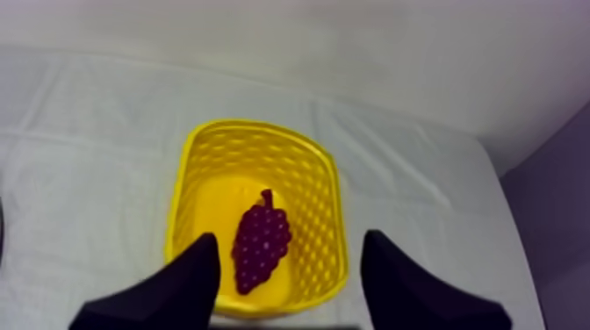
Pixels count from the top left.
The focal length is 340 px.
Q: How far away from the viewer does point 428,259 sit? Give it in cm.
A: The depth is 49.9 cm.
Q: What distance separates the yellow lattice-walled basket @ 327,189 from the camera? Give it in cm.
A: 40.6 cm or so.
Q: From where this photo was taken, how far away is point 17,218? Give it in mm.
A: Depth: 303 mm.
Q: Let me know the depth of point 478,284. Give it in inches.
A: It's roughly 19.7 in from the lens.
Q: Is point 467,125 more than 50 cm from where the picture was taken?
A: yes
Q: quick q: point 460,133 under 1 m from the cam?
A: yes
